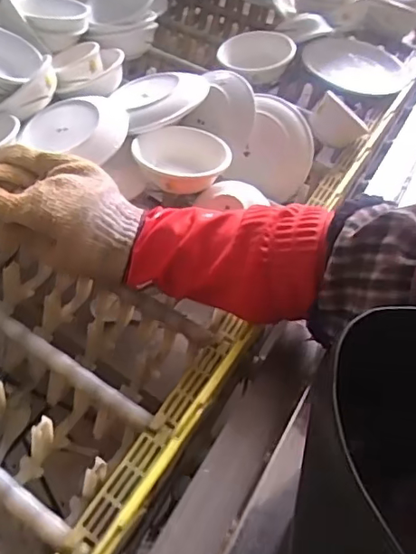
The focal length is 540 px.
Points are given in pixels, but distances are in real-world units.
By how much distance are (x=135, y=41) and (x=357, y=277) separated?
0.529 metres

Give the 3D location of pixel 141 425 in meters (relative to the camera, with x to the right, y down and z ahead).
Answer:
(-0.054, 0.118, 0.445)

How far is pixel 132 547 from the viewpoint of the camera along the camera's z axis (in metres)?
0.388

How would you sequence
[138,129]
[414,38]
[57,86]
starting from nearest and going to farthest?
1. [138,129]
2. [57,86]
3. [414,38]

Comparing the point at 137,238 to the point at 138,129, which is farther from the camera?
the point at 138,129

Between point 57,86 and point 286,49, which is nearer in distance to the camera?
point 57,86

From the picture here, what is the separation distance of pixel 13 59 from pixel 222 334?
18.12 inches

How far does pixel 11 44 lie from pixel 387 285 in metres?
0.566

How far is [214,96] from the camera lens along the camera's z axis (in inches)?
25.74

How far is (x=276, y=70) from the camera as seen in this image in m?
0.764

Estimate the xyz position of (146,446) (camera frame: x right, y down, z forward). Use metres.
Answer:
(-0.049, 0.130, 0.432)

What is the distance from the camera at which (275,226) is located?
0.450 m

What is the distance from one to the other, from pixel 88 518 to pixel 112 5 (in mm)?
650

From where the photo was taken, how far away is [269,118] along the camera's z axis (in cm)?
65.6

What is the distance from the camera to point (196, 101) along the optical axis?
24.96 inches

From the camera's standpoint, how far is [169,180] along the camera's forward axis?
1.909 feet

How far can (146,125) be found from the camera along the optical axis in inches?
24.11

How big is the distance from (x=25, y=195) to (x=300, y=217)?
0.249 meters

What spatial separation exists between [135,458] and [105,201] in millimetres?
222

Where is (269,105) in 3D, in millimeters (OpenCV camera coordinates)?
(77, -214, 657)

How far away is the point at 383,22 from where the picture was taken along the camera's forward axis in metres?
0.868

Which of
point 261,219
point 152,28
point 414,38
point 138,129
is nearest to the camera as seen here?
point 261,219

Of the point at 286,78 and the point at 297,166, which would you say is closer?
the point at 297,166
